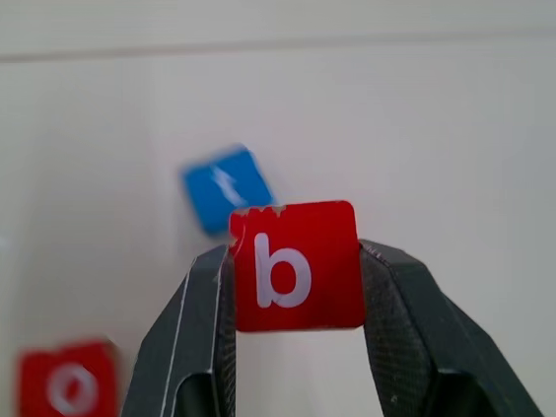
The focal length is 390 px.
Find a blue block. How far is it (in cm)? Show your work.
Location: (226, 184)
Opposite edges: (193, 205), (260, 175)
Apparent span = √((260 − 193)² + (205 − 175)²) = 73 px
Physical span ≈ 3.0 cm
Depth = focal length × physical span ÷ apparent span = 390 × 3.0 ÷ 73 = 16.0 cm
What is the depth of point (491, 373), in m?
0.06
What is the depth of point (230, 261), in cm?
9.5
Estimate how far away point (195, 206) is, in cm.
15.3
